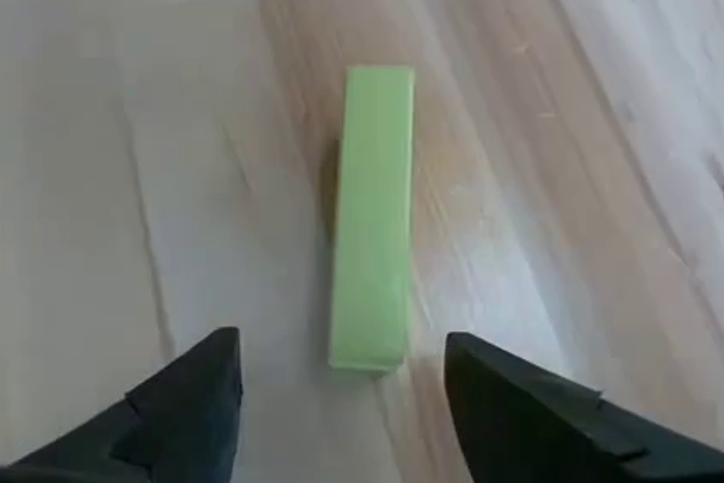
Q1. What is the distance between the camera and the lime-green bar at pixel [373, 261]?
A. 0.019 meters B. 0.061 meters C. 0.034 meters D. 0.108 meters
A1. D. 0.108 meters

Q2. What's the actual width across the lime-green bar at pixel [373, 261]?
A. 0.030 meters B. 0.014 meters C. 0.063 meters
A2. B. 0.014 meters

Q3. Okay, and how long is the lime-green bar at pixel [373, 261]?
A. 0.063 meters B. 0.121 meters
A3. A. 0.063 meters

